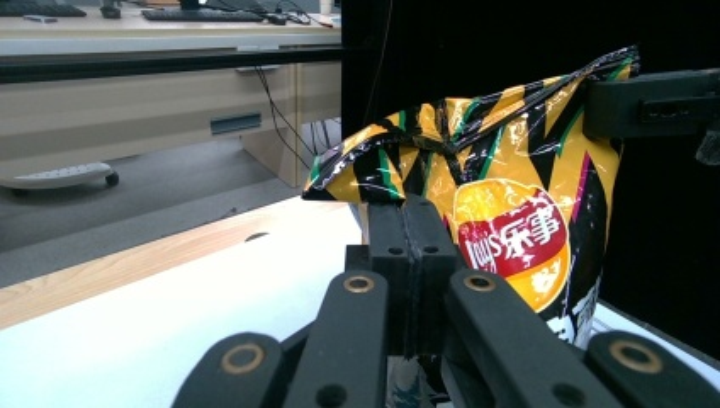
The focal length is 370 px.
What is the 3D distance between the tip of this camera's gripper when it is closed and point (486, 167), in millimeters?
64

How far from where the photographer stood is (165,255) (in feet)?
1.552

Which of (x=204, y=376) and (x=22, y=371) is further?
(x=22, y=371)

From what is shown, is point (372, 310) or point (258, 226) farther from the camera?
point (258, 226)

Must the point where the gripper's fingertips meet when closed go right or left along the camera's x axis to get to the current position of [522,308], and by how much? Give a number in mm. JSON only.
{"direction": "right", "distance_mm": 18}

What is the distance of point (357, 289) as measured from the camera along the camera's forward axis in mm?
71

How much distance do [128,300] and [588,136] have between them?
43.2 cm

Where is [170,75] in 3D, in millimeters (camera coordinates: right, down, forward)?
(-653, -442, 1259)

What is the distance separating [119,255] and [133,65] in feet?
2.194

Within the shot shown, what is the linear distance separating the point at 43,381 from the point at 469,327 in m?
0.393

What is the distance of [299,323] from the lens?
1.231ft

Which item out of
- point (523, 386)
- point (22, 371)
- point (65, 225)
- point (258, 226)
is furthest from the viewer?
point (65, 225)

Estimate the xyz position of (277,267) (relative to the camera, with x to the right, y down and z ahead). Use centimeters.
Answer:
(-10.0, 7.6, 44.4)

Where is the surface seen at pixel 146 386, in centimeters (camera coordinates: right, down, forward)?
(-18.0, 15.3, 30.7)

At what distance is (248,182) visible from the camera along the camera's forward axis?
1.827 meters

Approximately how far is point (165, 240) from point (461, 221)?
0.467 m

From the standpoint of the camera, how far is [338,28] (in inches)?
61.58

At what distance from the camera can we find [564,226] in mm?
144

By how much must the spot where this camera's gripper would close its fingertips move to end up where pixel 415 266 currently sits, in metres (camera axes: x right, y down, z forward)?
(0.003, 0.006, -0.031)

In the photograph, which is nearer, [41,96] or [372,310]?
[372,310]

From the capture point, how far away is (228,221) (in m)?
0.549

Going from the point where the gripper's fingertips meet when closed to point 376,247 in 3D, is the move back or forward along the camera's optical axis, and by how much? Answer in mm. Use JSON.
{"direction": "back", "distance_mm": 27}

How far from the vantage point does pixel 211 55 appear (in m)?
1.019

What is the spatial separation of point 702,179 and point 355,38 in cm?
106.3

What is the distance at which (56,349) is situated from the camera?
33.1 cm

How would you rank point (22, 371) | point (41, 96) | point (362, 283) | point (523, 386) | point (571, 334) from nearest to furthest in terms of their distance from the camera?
point (523, 386), point (362, 283), point (571, 334), point (22, 371), point (41, 96)

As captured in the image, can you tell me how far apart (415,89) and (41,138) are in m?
1.270
